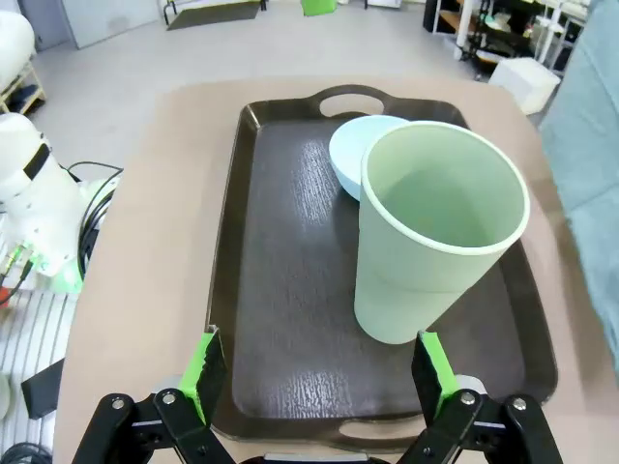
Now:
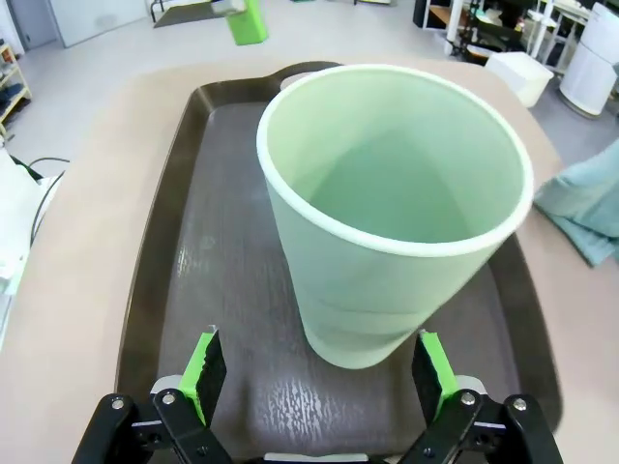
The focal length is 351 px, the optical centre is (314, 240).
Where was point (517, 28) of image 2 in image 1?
[526, 34]
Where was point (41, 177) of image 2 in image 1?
[79, 180]
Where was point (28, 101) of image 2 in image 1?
[42, 101]
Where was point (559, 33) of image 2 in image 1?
[566, 38]
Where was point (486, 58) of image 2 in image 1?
[494, 64]
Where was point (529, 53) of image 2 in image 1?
[537, 58]
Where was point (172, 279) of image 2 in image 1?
[241, 275]
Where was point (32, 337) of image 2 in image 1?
[103, 328]
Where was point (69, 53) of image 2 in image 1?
[82, 54]
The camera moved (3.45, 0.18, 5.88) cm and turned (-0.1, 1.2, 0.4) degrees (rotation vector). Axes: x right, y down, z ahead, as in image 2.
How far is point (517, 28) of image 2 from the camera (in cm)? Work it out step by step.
Match in image 1: (526, 34)
Lens distortion: too large to triangulate
Depth by eye ≈ 181.9 cm
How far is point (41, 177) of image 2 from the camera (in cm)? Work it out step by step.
Match in image 1: (79, 180)
Lens distortion: too large to triangulate
Depth by eye ≈ 51.2 cm
